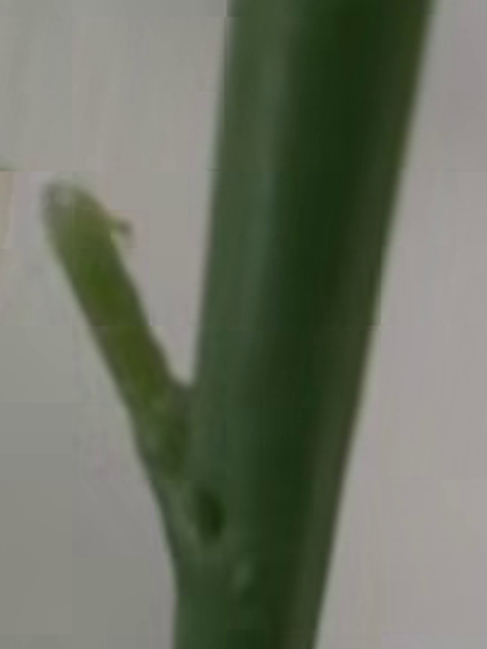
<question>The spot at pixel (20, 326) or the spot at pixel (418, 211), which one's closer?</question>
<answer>spot at pixel (418, 211)</answer>
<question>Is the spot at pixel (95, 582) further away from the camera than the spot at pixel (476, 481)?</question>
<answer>yep</answer>
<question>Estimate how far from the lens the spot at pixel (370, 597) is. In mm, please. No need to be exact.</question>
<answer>247</answer>
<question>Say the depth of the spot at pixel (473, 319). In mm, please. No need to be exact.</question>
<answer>229</answer>
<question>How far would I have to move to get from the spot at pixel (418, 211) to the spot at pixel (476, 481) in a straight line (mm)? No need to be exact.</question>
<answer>66</answer>
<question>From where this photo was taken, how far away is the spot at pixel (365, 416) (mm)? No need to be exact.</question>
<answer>244</answer>
